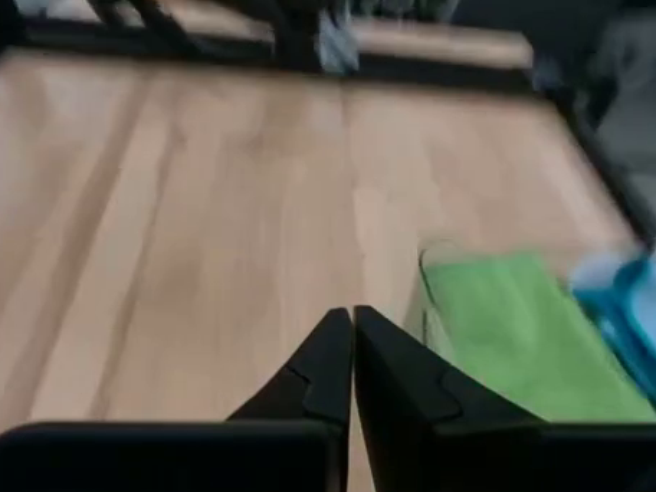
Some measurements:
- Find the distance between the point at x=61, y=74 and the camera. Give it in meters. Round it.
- 0.54 metres or so.
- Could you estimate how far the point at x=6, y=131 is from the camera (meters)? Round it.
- Depth: 0.46 metres.
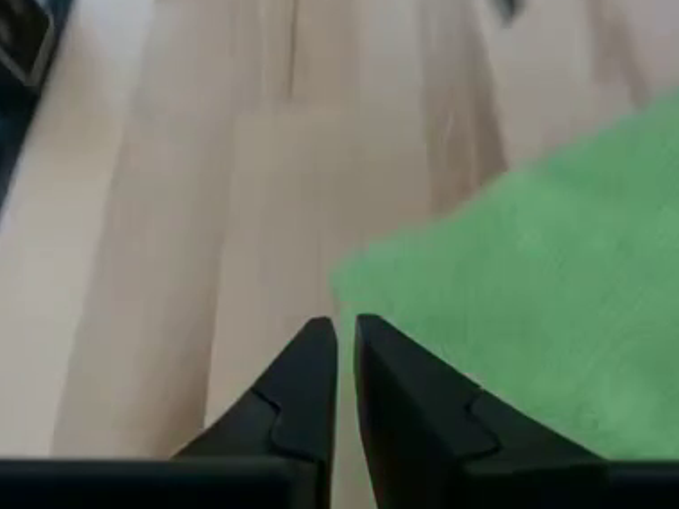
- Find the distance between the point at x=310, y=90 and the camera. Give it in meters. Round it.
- 0.22 metres or so.
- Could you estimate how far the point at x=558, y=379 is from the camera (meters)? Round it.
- Depth: 0.15 metres.
